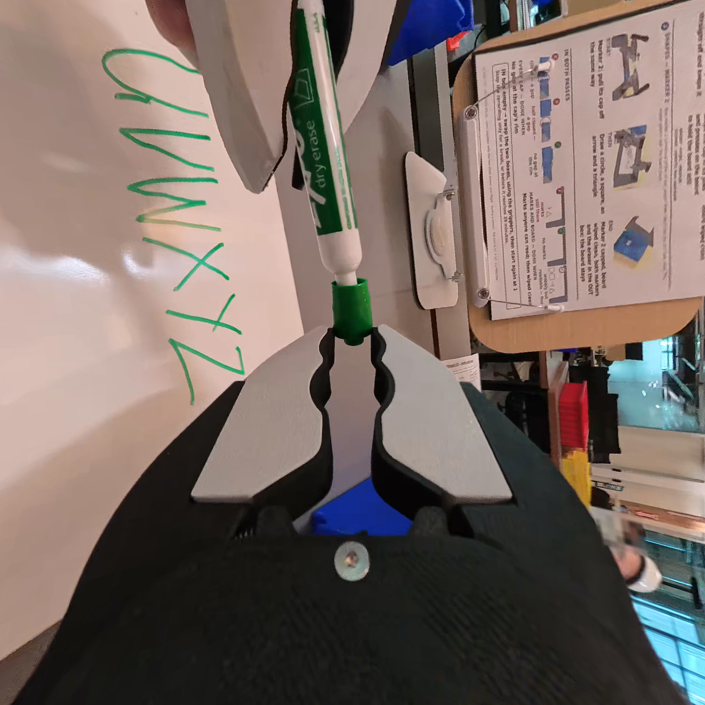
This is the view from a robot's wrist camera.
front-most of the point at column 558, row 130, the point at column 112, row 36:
The point at column 112, row 36.
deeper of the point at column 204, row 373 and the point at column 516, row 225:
The point at column 516, row 225.
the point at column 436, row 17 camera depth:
0.320 m.
